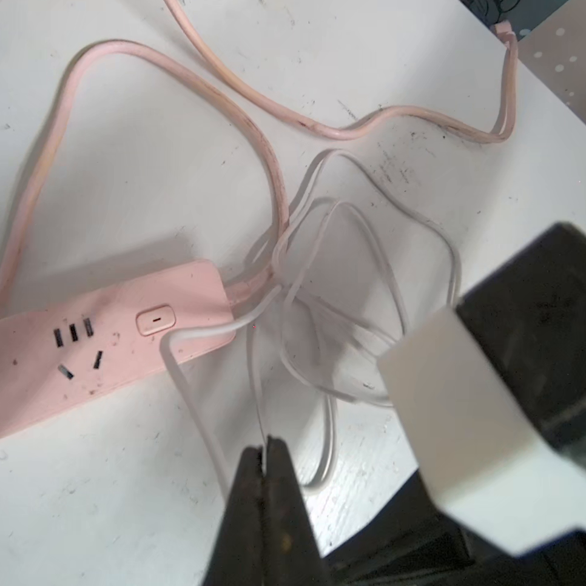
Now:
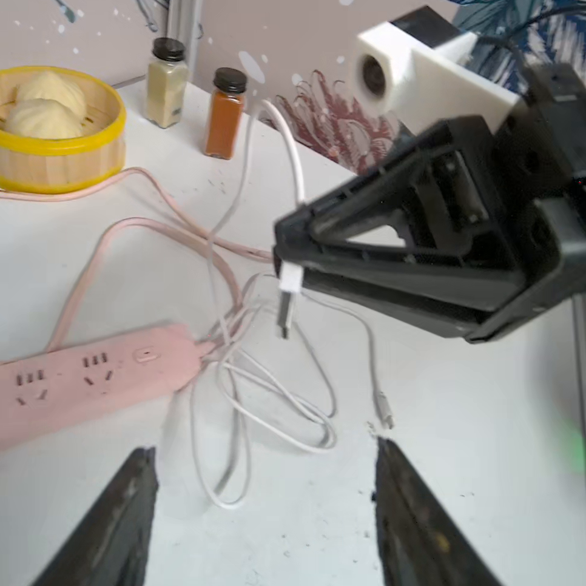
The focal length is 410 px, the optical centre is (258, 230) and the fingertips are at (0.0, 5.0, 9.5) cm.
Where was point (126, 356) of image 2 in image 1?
[124, 325]
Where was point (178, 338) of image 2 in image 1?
[203, 285]
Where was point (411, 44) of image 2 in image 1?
out of view
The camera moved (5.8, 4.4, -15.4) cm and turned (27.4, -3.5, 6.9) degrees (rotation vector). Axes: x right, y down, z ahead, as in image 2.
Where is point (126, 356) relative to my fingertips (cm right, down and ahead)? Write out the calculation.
Same point in image 1: (124, 325)
Lens distortion: small
Without the rotation = (124, 325) rotated by (-27.4, 3.5, -6.9) degrees = (147, 595)
Disparity in y = 595 − 356 = 239 px
Pixels from centre = 595 − 230 = 365 px
Depth = (focal length × move down − pixels from centre × move ahead) / disparity = (410 × 4.4 − 365 × (-15.4)) / 239 = (1804 − (-5621)) / 239 = 7425 / 239 = 31.1 cm
Right of the camera ≈ -10.0 cm
Down from the camera ≈ 8.9 cm
From the fingertips = (right, down, depth) − fingertips = (-10.0, 8.9, 31.1) − (0.0, 5.0, 9.5) = (-10.0, 3.9, 21.6) cm
If I closed now, would that point be between the fingertips? no
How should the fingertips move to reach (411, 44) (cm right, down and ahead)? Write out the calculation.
Same point in image 1: out of view, so can't triangulate
Estimated depth ≈ 18.8 cm
Right of the camera ≈ 7.0 cm
Down from the camera ≈ -8.0 cm
From the fingertips = (right, down, depth) − fingertips = (7.0, -8.0, 18.8) − (0.0, 5.0, 9.5) = (7.0, -13.0, 9.3) cm
If I closed now, would that point be between the fingertips? no
